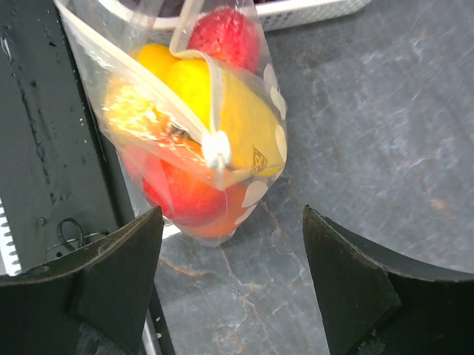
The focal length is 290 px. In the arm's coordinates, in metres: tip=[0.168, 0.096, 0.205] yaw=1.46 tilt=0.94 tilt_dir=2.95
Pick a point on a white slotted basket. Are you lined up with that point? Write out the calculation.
White slotted basket: at (285, 12)
Where the gripper would land if lowered straight down: (222, 212)
Gap right in the image ≈ 0.068 m
Gap up in the image ≈ 0.200 m
Image right, in the arm's axes = (cos(yaw), sin(yaw)) = (cos(1.46), sin(1.46)) = (0.111, 0.994)
Image up, in the arm's axes = (-sin(yaw), cos(yaw)) = (-0.994, 0.111)
Move = gap right · image right + gap up · image up = 0.068 · (0.111, 0.994) + 0.200 · (-0.994, 0.111) = (-0.191, 0.090) m
Goal = tip + move = (0.168, 0.096) + (-0.191, 0.090) = (-0.023, 0.186) m
Length of the move = √((-0.191)² + 0.090²) = 0.211 m
Lined up (within 0.02 m)? 0.211 ≥ 0.02, so no
